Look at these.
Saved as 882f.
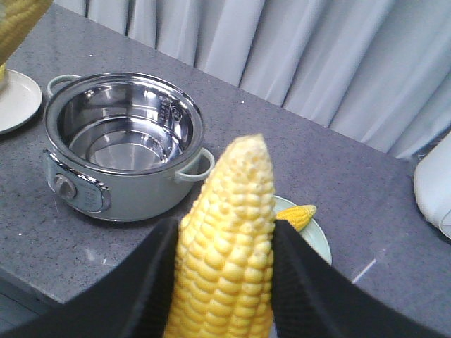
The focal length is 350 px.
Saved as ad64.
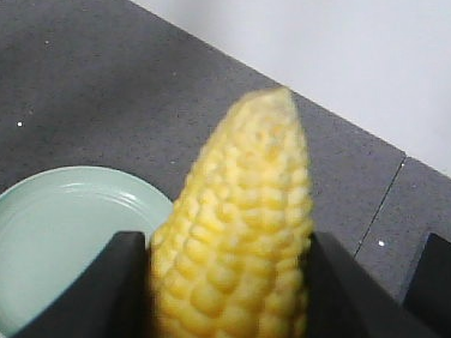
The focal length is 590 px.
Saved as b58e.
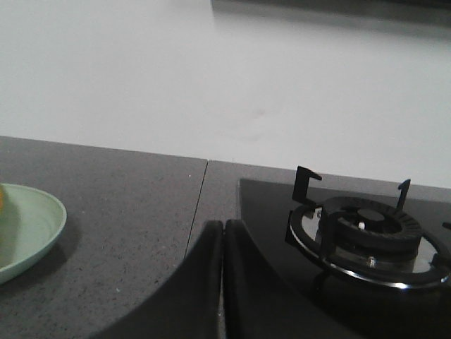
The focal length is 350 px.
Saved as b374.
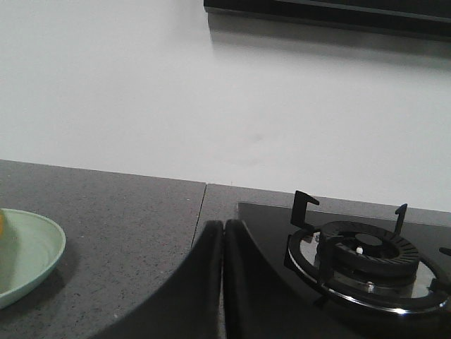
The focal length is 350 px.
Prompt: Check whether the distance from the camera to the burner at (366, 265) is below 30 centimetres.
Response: nope

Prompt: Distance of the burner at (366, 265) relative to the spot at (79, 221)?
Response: approx. 35.1 centimetres

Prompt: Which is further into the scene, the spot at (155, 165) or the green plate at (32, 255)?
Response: the spot at (155, 165)

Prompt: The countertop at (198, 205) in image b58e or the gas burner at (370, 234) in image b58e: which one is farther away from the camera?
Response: the countertop

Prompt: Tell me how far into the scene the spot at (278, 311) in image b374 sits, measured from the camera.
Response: approx. 6.6 centimetres

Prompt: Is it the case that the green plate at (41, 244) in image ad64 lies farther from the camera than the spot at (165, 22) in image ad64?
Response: nope

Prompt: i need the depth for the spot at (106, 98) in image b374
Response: approx. 64.6 centimetres

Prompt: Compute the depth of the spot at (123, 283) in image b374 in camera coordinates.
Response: approx. 34.1 centimetres

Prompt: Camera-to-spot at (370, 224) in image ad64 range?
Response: approx. 67.0 centimetres

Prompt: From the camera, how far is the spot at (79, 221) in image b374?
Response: approx. 45.8 centimetres

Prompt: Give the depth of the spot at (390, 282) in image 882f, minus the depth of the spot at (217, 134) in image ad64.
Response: 46.9 centimetres

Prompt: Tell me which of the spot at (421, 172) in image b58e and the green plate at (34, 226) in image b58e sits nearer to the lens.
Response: the green plate at (34, 226) in image b58e

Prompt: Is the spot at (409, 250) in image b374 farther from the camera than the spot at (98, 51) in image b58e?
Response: nope

